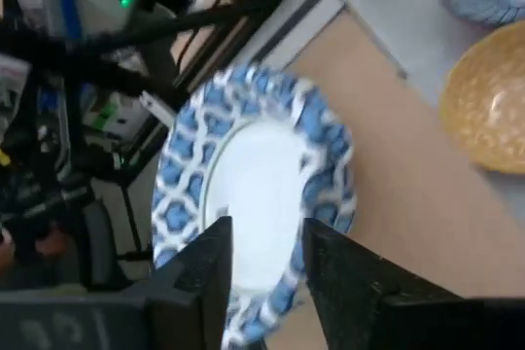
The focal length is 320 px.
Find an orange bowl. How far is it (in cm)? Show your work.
Location: (493, 98)
Endpoints: (492, 33), (492, 169)
Apparent size = 169 - 33 = 136 px
Actual size ≈ 12.2 cm
Distance = focal length · actual size / apparent size = 320 · 12.2 / 136 = 28.7 cm
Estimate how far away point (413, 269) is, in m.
0.20
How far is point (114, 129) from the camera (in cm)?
207.3
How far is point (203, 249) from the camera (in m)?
0.08
